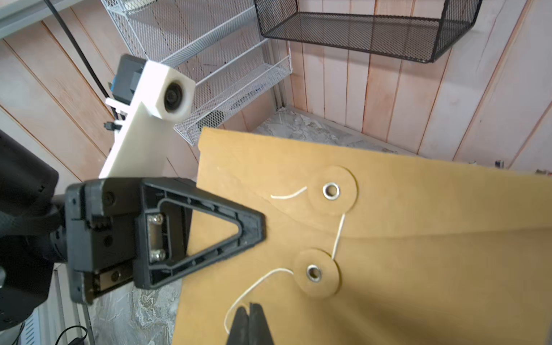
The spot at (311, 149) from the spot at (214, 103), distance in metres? approx. 0.508 m
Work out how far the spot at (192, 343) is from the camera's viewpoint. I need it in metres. approx. 0.149 m
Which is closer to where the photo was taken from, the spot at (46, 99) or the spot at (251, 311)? the spot at (251, 311)
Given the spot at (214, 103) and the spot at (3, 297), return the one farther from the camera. the spot at (214, 103)
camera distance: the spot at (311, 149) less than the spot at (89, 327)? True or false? true
